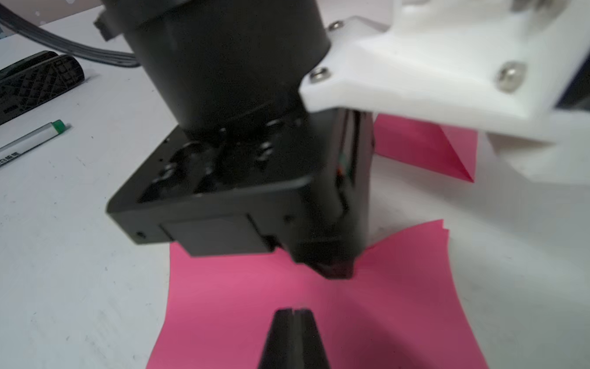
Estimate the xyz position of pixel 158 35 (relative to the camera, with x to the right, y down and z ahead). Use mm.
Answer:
(-34, -34, 69)

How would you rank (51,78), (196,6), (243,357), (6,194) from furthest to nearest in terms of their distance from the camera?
(51,78), (6,194), (243,357), (196,6)

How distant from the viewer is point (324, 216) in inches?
2.55

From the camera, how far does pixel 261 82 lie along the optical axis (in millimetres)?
76

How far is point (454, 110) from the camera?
0.072 metres

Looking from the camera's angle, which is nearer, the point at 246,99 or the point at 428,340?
the point at 246,99

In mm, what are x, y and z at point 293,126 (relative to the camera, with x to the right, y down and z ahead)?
(0, -15, 77)

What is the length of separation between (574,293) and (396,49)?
0.157m

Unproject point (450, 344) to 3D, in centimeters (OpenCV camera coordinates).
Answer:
(7.0, 6.7, 14.2)

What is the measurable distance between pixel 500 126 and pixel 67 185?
0.853ft

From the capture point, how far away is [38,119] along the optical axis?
270 mm

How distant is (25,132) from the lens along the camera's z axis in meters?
0.258

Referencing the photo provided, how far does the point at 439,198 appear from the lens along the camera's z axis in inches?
7.60

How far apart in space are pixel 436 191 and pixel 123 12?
19.1 centimetres

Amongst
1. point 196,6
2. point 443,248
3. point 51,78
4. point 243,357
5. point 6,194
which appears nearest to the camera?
point 196,6

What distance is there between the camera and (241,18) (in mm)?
68

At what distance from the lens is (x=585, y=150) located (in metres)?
0.075

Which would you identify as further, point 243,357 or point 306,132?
point 243,357

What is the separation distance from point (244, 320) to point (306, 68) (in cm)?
12.0

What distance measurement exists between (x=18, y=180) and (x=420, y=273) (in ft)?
0.930

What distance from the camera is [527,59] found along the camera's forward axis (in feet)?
0.237

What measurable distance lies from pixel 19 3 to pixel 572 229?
735 mm

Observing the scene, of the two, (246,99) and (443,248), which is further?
(443,248)
